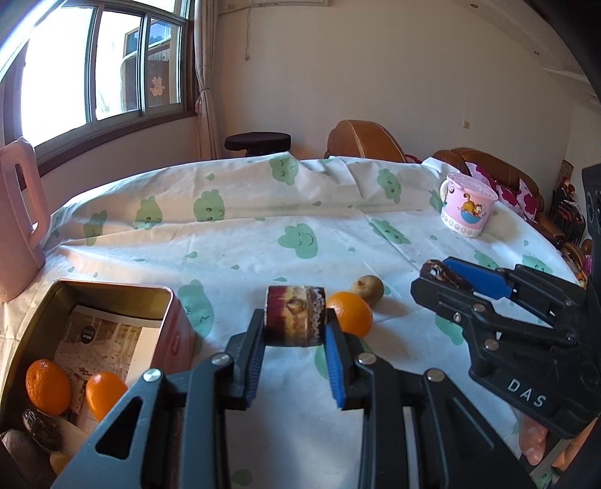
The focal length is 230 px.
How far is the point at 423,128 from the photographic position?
1.911 metres

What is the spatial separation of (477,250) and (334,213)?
238mm

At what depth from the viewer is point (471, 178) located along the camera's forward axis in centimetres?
30.7

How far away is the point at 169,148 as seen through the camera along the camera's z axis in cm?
150.6

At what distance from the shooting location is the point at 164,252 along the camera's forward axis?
234 millimetres

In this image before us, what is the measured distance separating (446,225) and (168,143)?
1.906 meters

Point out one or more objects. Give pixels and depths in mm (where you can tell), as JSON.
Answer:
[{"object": "pink cartoon mug", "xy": [466, 207], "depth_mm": 282}, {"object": "open pink tin", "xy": [112, 301], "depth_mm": 146}, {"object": "dark stool", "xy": [257, 143], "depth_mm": 1732}, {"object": "pink kettle", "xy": [18, 218]}, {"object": "brown sofa", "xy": [360, 141], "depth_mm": 1133}, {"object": "small brownish fruit", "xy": [368, 289], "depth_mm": 182}]

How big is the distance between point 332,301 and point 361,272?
0.075 metres

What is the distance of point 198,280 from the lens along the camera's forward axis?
0.202m

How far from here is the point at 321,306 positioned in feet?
0.349

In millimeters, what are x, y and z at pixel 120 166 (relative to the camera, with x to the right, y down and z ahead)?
(-1066, -556, 1026)

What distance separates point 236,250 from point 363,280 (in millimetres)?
138

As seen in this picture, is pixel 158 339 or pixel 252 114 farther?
pixel 252 114

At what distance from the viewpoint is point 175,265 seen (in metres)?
0.216

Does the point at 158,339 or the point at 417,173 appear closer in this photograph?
the point at 158,339

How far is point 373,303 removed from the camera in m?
0.186

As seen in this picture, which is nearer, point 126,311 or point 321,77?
point 126,311

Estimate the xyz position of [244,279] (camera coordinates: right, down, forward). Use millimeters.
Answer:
(-46, 21, 210)
